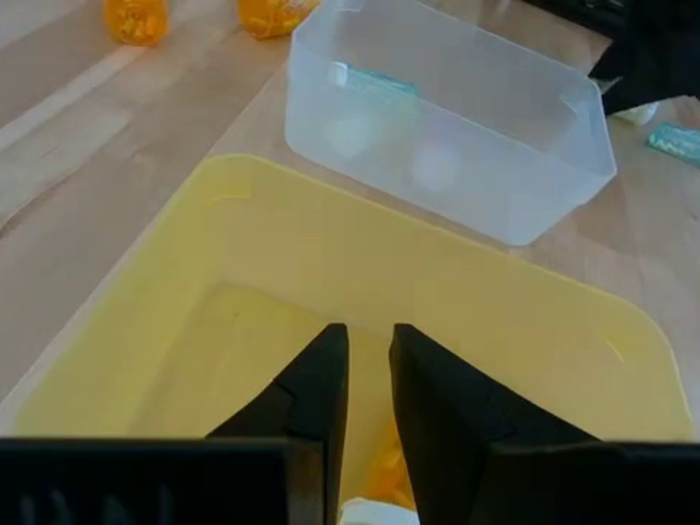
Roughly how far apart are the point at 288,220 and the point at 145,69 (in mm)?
187

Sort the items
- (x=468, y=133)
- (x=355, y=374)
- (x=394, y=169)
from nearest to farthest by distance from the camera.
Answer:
(x=355, y=374)
(x=468, y=133)
(x=394, y=169)

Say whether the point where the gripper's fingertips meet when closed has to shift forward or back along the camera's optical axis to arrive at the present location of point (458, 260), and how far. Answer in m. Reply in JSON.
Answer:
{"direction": "forward", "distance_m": 0.083}

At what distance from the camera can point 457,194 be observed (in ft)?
0.937

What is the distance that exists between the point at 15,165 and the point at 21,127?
3.0 cm

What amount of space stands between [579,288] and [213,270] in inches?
6.11

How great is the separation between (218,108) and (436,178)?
0.145 meters

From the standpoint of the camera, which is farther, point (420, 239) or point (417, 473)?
point (420, 239)

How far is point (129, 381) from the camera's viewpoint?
177mm

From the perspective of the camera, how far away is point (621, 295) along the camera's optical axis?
30.7 cm

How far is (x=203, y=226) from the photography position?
0.195 metres

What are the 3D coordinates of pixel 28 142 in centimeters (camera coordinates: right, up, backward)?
(-16.7, 6.2, -23.4)

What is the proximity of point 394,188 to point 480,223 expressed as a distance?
58 mm

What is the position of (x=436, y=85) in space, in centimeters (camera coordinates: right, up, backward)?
(6.5, 13.3, -35.8)

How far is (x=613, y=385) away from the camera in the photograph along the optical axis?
202 millimetres

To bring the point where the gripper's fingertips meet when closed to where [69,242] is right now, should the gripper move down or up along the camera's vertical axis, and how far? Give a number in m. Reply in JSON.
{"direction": "up", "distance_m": 0.029}

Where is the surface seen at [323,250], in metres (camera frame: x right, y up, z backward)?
(-0.012, 0.005, -0.203)

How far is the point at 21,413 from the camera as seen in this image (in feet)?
0.507

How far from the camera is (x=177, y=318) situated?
7.84 inches

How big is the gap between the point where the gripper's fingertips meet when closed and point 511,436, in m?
0.053

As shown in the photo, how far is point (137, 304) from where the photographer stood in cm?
18.0

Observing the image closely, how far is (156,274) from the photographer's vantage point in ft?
0.595

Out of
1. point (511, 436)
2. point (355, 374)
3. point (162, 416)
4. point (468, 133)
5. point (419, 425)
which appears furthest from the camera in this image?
point (468, 133)

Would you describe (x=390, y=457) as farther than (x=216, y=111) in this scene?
No

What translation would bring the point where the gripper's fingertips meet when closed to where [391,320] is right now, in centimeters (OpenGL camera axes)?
(1.5, -0.7, -11.4)

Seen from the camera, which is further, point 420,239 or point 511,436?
point 420,239

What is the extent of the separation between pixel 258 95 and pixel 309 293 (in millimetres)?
169
